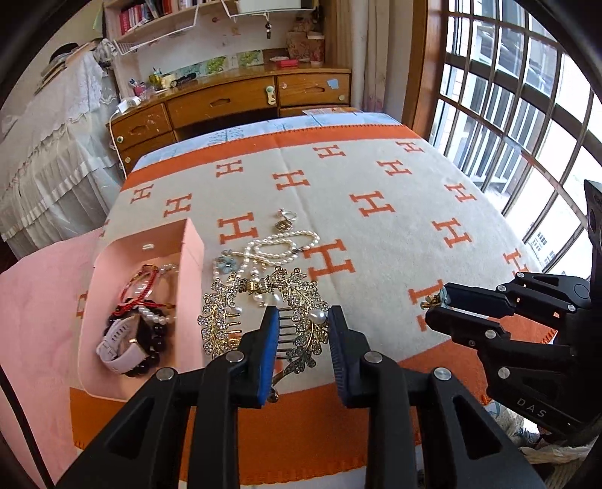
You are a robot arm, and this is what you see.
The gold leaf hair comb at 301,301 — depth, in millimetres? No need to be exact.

about 124 millimetres

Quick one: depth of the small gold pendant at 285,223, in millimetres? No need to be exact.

about 266 millimetres

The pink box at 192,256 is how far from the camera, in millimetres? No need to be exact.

about 211 millimetres

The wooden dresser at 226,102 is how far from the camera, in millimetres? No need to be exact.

about 806 millimetres

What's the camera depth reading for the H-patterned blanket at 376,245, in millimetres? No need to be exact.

about 245 millimetres

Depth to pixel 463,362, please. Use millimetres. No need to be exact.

about 158 millimetres

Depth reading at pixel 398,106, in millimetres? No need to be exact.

about 778 millimetres

